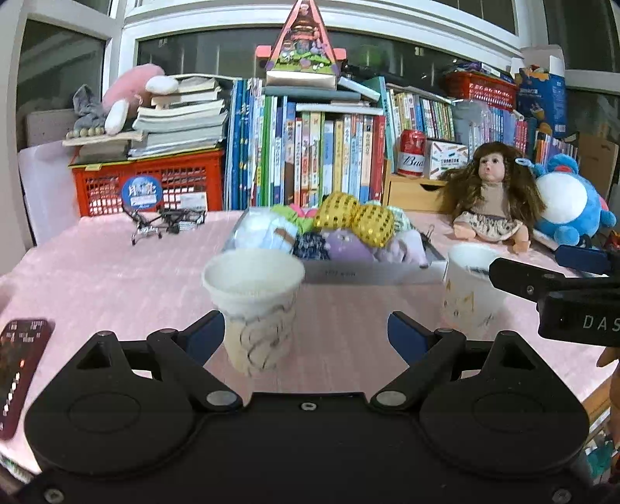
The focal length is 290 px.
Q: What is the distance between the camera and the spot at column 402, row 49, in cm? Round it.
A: 75 centimetres
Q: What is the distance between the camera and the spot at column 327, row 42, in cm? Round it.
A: 58 centimetres
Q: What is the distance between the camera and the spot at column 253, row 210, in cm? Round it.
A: 55 centimetres
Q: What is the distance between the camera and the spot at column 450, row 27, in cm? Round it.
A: 63 centimetres
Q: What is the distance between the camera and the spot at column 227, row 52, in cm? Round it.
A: 73 centimetres
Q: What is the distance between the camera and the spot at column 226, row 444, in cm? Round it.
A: 4 centimetres
